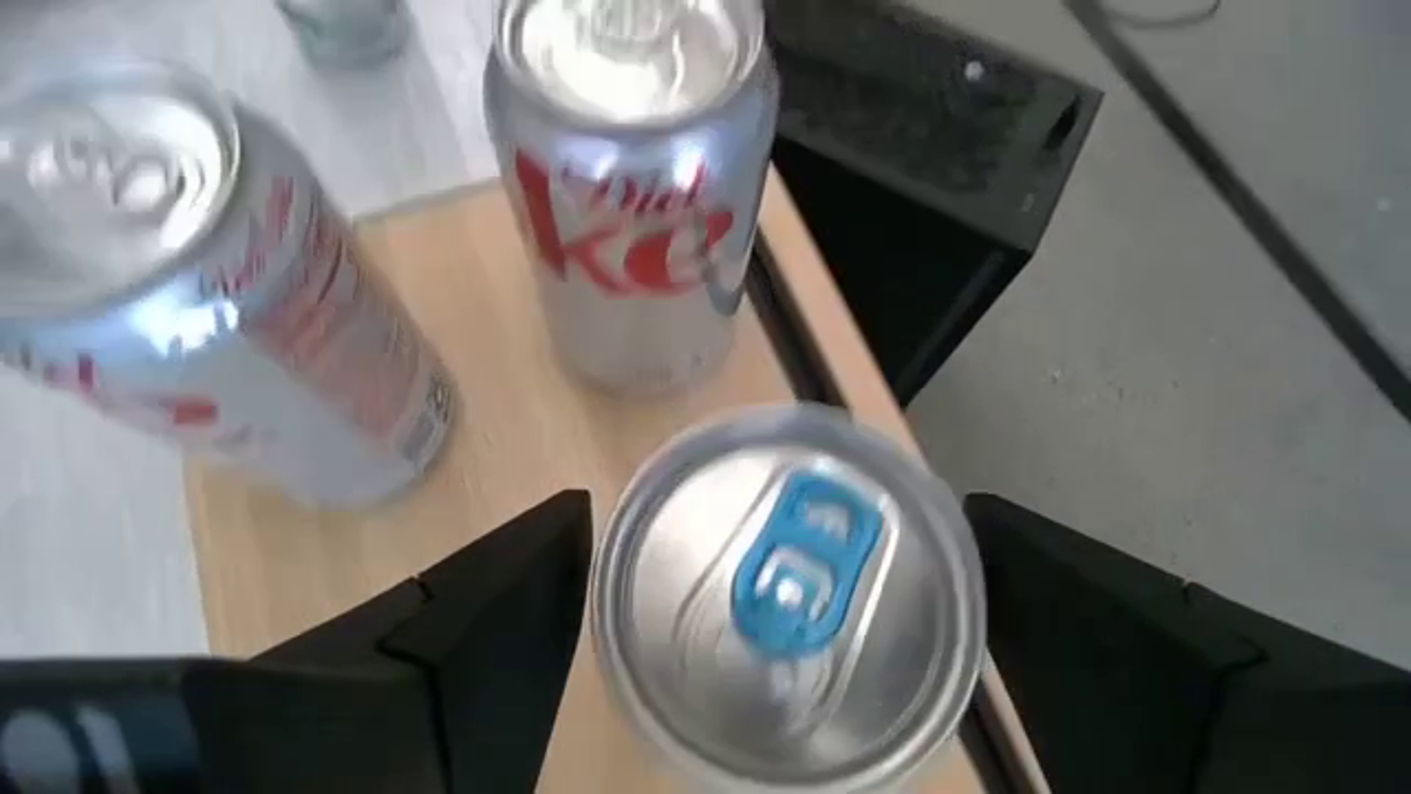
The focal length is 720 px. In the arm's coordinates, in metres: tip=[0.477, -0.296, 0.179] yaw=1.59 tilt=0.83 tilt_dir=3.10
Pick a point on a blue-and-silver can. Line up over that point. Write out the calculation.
Blue-and-silver can: pixel (783, 594)
Going straight down, the gripper lands at: (785, 522)
Offset right in the picture ≈ -0.004 m
Offset up in the picture ≈ -0.015 m
Picture right, in the arm's axes = (cos(yaw), sin(yaw)) = (cos(1.59), sin(1.59)) = (-0.019, 1.000)
Picture up, in the arm's axes = (-sin(yaw), cos(yaw)) = (-1.000, -0.019)
Move = offset right × picture right + offset up × picture up = -0.004 × (-0.019, 1.000) + (-0.015) × (-1.000, -0.019) = (0.015, -0.004) m
New position = tip + move = (0.477, -0.296) + (0.015, -0.004) = (0.492, -0.300) m
Length of the move = √(0.015² + (-0.004)²) = 0.016 m
Lined up to begin with (within 0.02 m)? 0.016 < 0.02, so yes
